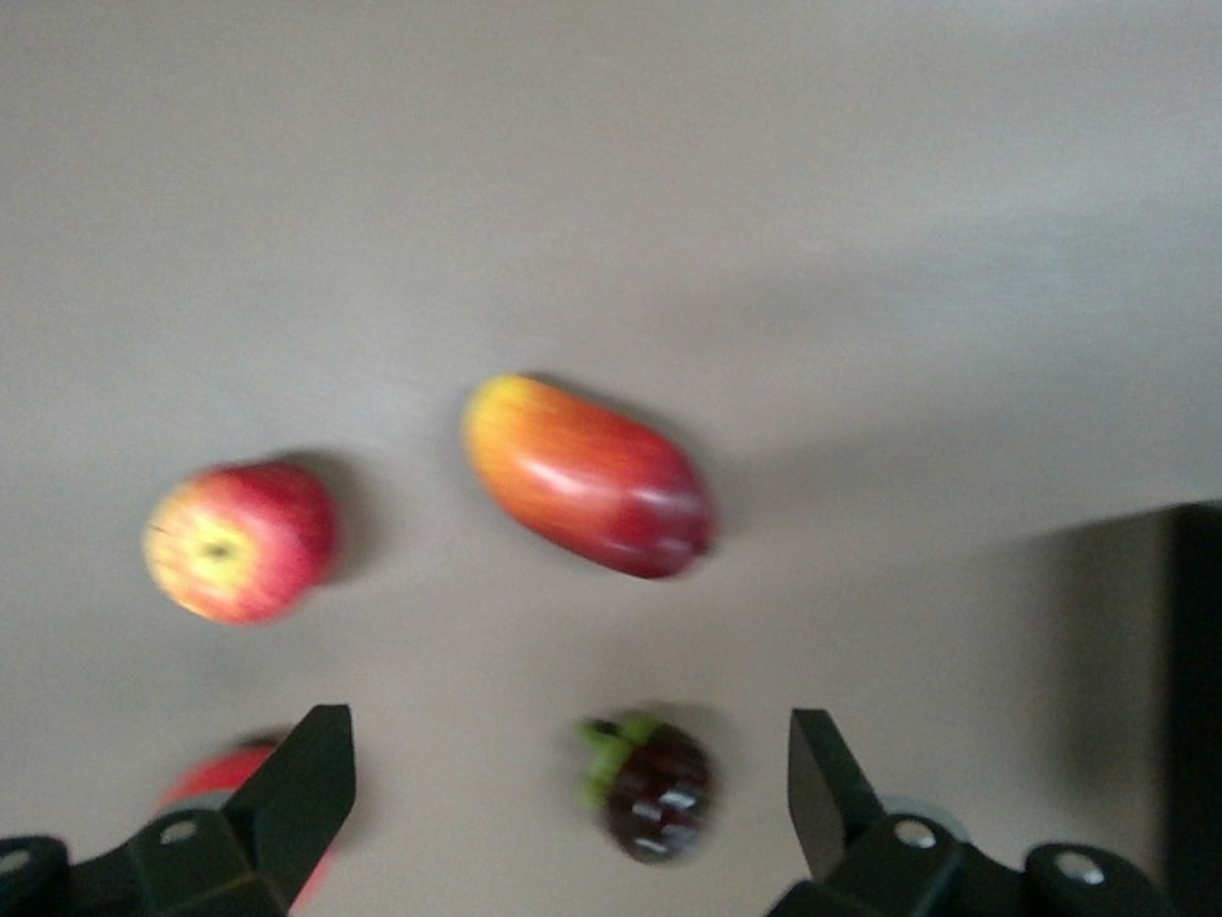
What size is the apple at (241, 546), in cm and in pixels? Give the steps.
True size ≈ 6.8 cm
Endpoints: (234, 464), (249, 624)
Size in the image = √((249 - 234)² + (624 - 464)²) = 161 px
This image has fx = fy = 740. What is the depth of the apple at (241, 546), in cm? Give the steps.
Distance = focal length · true size / size in the image = 740 · 6.8 / 161 = 31.3 cm
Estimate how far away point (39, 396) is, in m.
0.354
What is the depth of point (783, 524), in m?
0.365
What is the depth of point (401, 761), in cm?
38.2
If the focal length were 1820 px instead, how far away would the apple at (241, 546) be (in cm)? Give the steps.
Distance = focal length · true size / size in the image = 1820 · 6.8 / 161 = 76.9 cm
